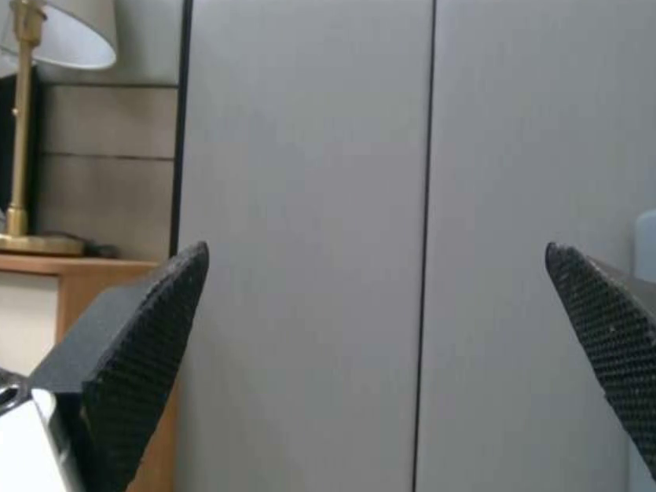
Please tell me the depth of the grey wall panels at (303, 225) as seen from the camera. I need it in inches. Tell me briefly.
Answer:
Maybe 29.7 inches.
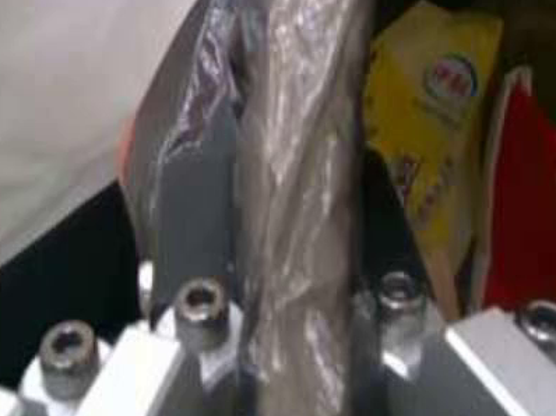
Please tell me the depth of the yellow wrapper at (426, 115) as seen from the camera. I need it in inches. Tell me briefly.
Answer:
Maybe 8.0 inches.
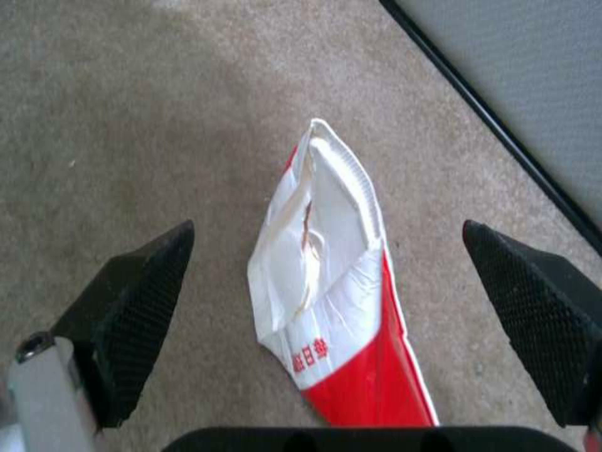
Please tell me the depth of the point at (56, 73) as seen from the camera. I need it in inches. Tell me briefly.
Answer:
Maybe 8.2 inches.
